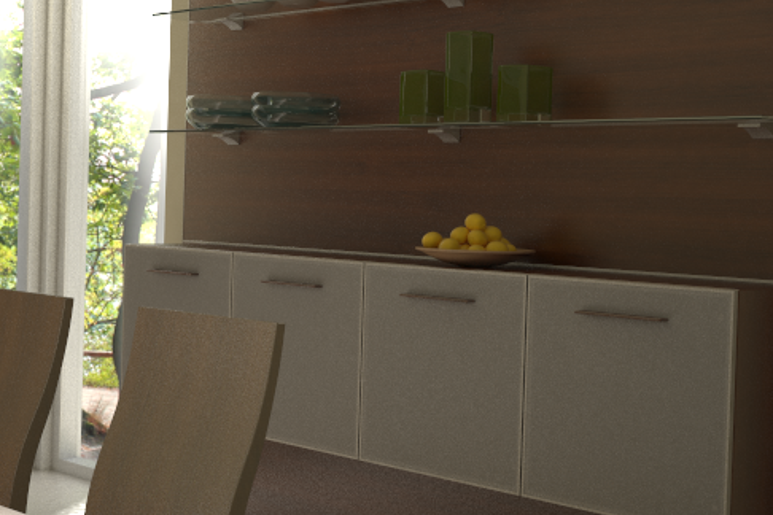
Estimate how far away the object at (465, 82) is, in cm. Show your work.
Edges: (468, 31), (468, 122)
Actual size ≈ 25.7 cm
Size in pixels = 122 − 31 = 91 px
Focal length ≈ 1410 px
Distance = focal length × actual size / size in pixels = 1410 × 25.7 / 91 = 398.2 cm
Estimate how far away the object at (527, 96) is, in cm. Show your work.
Edges: (524, 64), (524, 121)
Actual size ≈ 15.5 cm
Size in pixels = 121 − 64 = 57 px
Distance = focal length × actual size / size in pixels = 1410 × 15.5 / 57 = 383.4 cm
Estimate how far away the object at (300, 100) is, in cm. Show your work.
Edges: (251, 100), (338, 102)
Actual size ≈ 28.1 cm
Size in pixels = √((338 − 251)² + (102 − 100)²) = 87 px
Distance = focal length × actual size / size in pixels = 1410 × 28.1 / 87 = 455.4 cm
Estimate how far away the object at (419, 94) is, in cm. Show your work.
Edges: (422, 70), (422, 124)
Actual size ≈ 15.8 cm
Size in pixels = 124 − 70 = 54 px
Distance = focal length × actual size / size in pixels = 1410 × 15.8 / 54 = 412.6 cm
